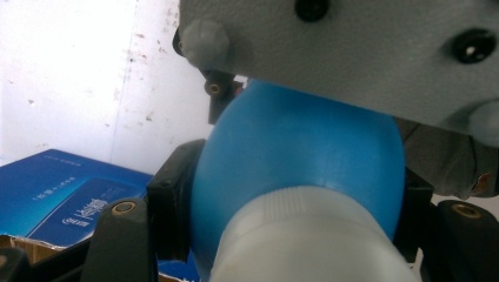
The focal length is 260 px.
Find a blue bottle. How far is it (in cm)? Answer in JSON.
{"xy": [293, 139], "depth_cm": 6.6}
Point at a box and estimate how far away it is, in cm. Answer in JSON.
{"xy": [59, 186], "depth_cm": 27.8}
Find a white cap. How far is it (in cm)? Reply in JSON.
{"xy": [301, 236], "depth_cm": 4.8}
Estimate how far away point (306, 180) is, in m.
0.063
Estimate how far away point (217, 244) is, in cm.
7.2
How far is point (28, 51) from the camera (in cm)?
31.7
